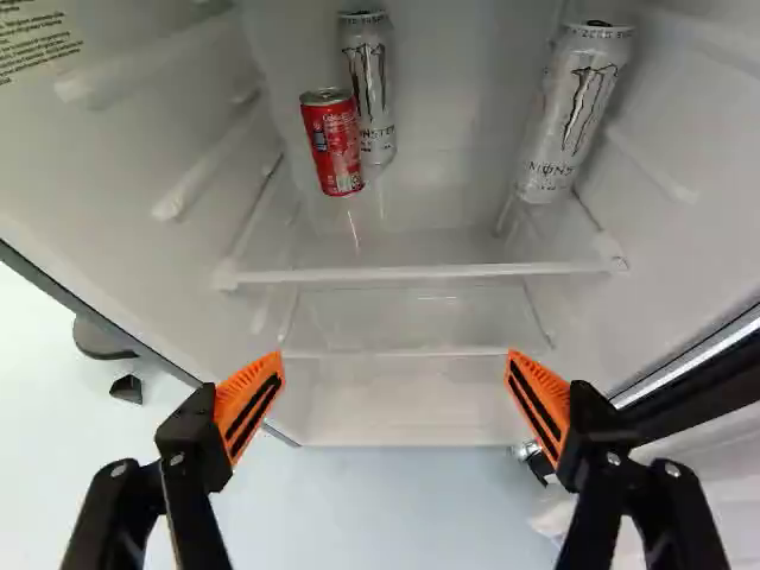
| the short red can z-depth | 29.8 cm |
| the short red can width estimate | 5.5 cm |
